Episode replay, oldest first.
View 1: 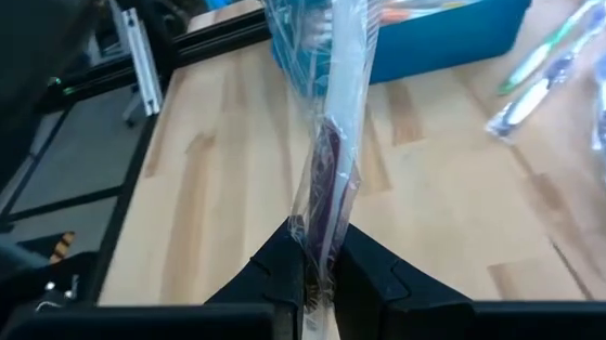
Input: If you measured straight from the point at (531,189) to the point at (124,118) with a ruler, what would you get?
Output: 50.3 cm.
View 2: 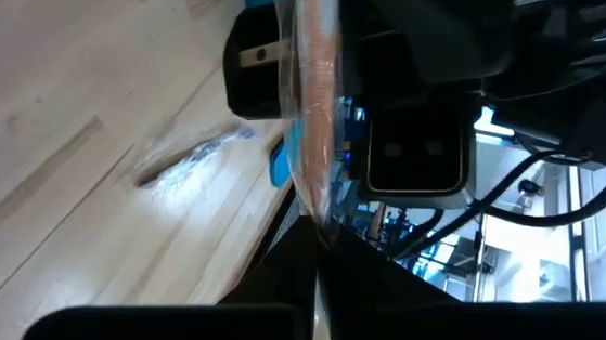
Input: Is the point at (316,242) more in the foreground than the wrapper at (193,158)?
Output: Yes.
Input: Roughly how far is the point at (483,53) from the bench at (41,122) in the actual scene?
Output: 24.5 cm.
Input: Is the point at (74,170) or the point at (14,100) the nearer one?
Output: The point at (14,100).
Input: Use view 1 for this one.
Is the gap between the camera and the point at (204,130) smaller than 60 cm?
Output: Yes.
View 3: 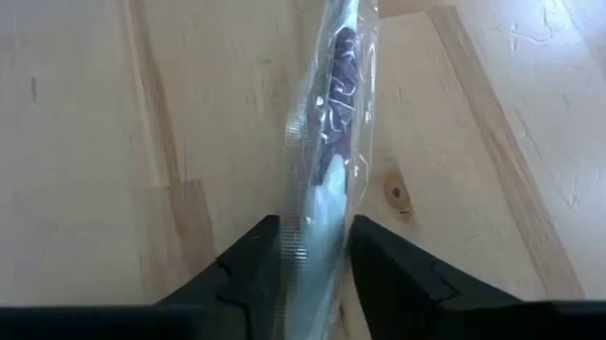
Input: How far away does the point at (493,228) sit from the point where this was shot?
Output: 11.2 cm.
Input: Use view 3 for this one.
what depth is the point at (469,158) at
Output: 11.8 cm.
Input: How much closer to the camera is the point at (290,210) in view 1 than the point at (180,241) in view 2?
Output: 7.8 cm.
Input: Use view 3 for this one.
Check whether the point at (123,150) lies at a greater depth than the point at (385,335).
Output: Yes.
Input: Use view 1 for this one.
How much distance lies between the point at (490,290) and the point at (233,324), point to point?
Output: 23.9 cm.
